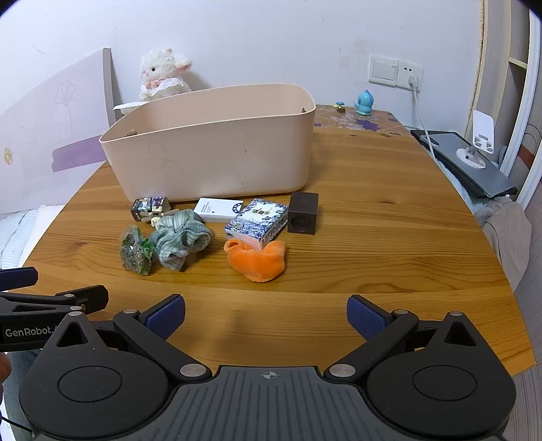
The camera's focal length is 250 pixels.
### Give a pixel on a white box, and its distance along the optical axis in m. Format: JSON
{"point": [217, 209], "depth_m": 0.302}

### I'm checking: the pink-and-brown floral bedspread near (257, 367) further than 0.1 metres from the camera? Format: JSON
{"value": null}

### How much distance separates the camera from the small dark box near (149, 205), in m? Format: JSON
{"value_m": 0.302}

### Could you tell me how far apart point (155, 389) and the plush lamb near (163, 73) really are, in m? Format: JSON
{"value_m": 0.687}

